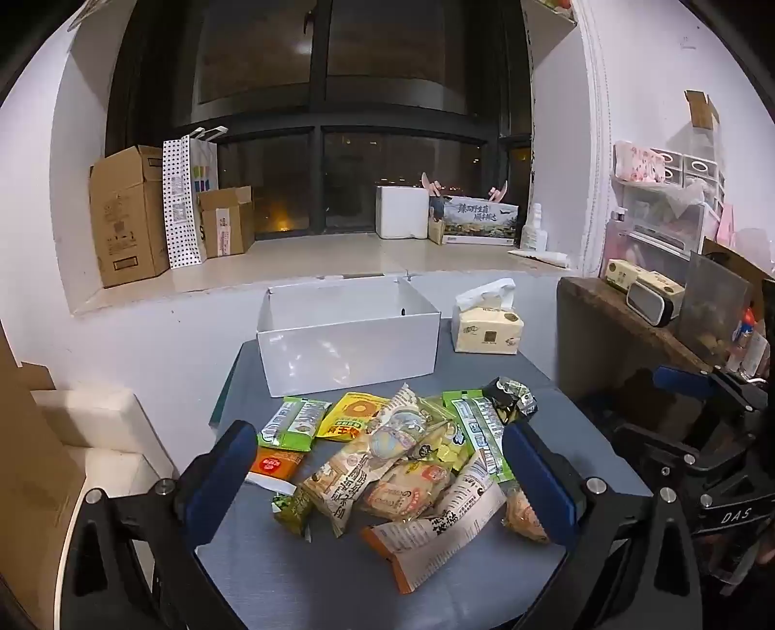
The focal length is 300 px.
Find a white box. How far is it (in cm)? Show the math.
Position in the image: (324, 335)
Opposite edges: (259, 343), (439, 322)
Size in pixels = √((439 − 259)² + (343 − 322)²) = 181 px
Physical size ≈ 27.9 cm
Depth = focal length × physical size / size in pixels = 300 × 27.9 / 181 = 46.2 cm
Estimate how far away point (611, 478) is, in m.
0.29
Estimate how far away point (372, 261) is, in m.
0.71
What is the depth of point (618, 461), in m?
0.31
